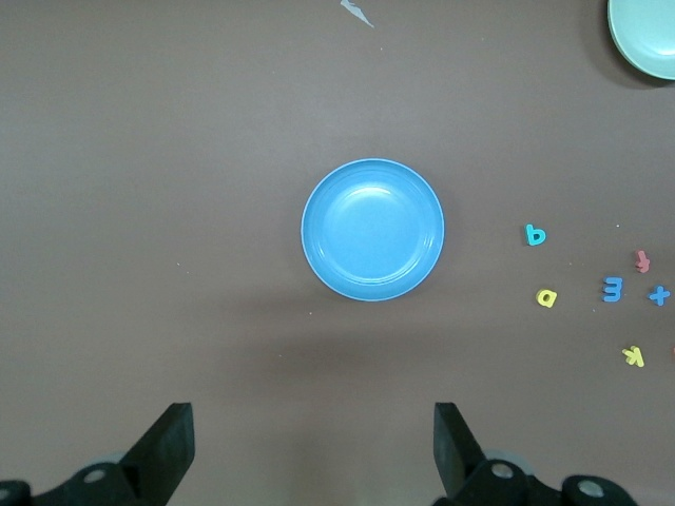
Question: Turning the image 90 degrees counterclockwise, in which half would the blue cross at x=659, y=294 land, top or bottom?
Answer: top

Question: Cutting the print down the middle and keeping only the left piece, would you still have most of the blue cross?
Answer: no

